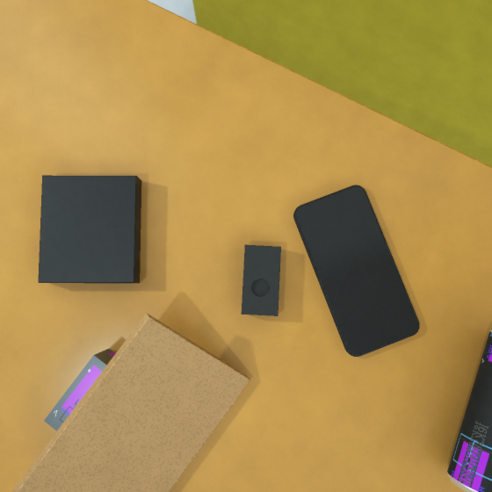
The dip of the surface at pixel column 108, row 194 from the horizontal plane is 0°.
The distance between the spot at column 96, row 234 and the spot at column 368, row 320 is 25 centimetres.
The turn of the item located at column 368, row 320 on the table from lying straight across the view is 69°.
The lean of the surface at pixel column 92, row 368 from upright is 90°.
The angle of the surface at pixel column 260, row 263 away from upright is 90°.
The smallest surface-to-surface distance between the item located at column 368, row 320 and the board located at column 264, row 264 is 2 centimetres.
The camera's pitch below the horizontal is 85°.
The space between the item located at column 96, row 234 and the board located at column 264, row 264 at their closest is 9 centimetres.
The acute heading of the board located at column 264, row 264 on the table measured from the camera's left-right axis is 87°.
